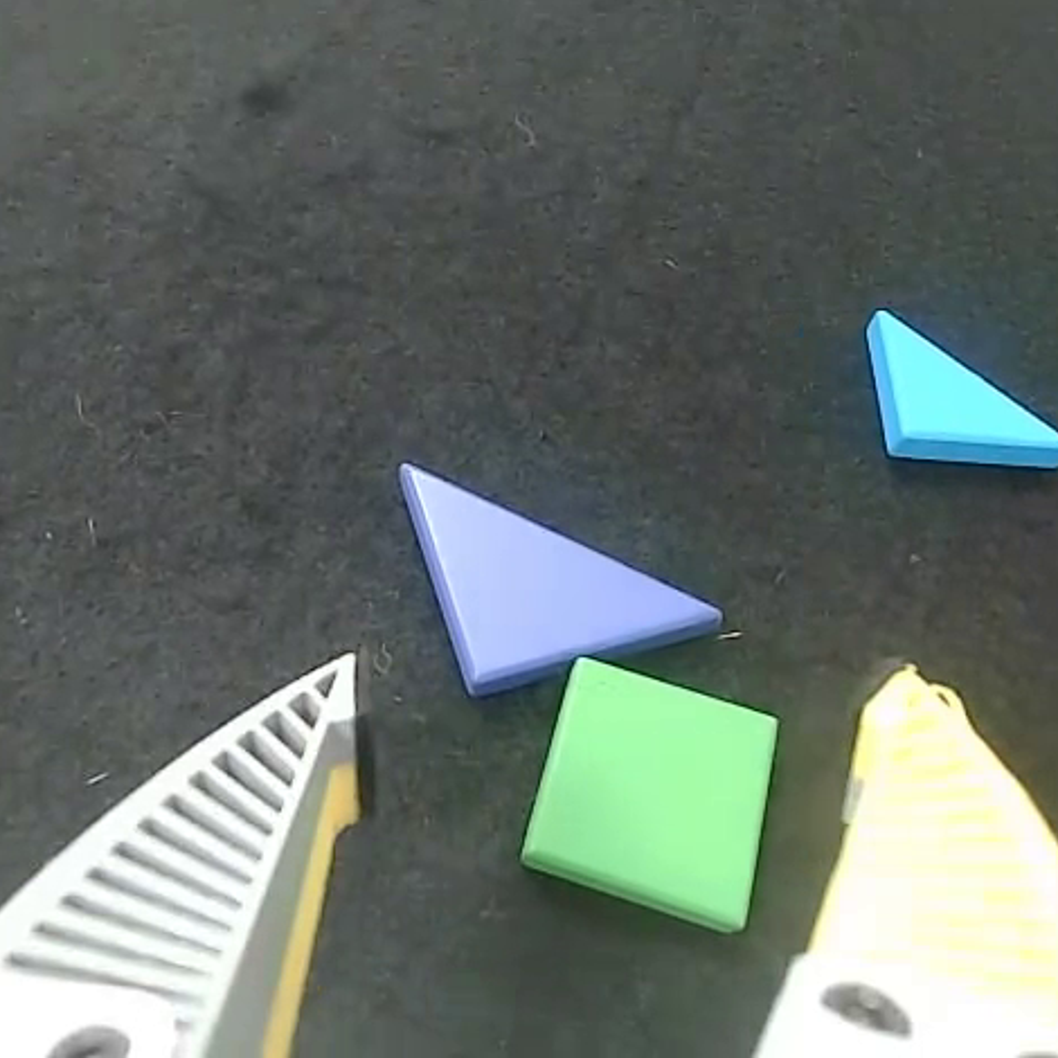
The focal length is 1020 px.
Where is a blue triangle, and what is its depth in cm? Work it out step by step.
Location: (960, 399)
Opposite edges: (920, 460), (979, 377)
Span in pixels = √((979 - 920)² + (460 - 377)²) = 102 px
Physical span ≈ 2.1 cm
Distance from the camera = focal length · physical span / span in pixels = 1020 · 2.1 / 102 = 21.0 cm
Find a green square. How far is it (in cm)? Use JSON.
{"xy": [649, 793], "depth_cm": 16.2}
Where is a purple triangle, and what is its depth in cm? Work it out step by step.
Location: (545, 586)
Opposite edges: (491, 692), (564, 537)
Span in pixels = √((564 - 491)² + (692 - 537)²) = 171 px
Physical span ≈ 3.1 cm
Distance from the camera = focal length · physical span / span in pixels = 1020 · 3.1 / 171 = 18.5 cm
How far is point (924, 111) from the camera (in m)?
0.261
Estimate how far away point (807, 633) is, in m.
0.188
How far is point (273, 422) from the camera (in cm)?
21.0
